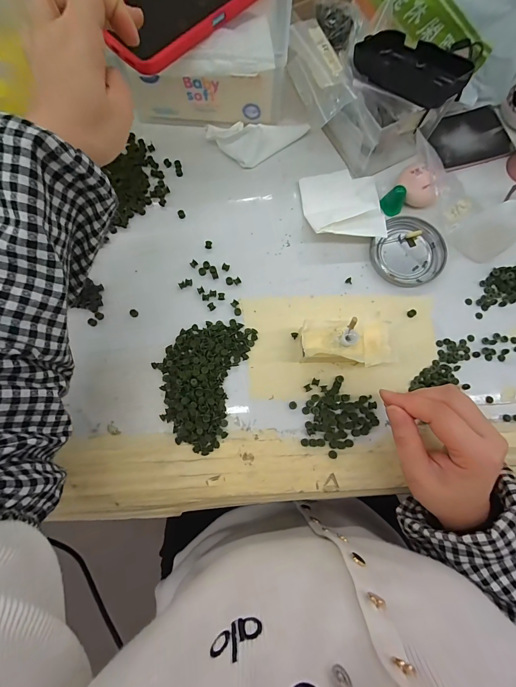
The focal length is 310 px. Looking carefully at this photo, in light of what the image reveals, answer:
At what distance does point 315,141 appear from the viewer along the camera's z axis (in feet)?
1.209

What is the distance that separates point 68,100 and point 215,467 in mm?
301

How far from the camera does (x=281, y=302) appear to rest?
1.097 feet

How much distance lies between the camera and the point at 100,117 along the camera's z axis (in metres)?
0.211

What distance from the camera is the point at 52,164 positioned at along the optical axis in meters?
0.195

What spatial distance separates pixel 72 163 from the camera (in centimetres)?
19.6

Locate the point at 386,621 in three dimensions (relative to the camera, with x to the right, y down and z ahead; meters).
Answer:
(0.075, 0.163, 0.183)

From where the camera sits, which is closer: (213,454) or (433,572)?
(433,572)

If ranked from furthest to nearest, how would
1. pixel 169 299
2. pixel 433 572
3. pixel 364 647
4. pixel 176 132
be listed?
pixel 176 132 → pixel 169 299 → pixel 433 572 → pixel 364 647

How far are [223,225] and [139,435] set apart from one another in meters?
0.239

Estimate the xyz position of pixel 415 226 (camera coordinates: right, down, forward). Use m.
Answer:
(0.174, -0.129, 0.346)

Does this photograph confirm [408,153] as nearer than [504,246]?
No

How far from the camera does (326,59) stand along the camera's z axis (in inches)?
11.91

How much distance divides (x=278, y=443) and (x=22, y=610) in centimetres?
20.6

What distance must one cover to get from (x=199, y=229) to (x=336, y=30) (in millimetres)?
262

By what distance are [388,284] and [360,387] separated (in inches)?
4.53

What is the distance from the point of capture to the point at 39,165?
7.39 inches

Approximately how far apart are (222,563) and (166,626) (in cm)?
5.7

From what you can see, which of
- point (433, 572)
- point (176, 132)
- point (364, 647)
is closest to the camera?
point (364, 647)

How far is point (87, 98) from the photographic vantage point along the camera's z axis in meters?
0.205

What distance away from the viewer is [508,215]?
0.288 meters

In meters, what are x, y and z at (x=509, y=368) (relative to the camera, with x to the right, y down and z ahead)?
(0.255, 0.025, 0.318)

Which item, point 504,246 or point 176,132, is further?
point 176,132
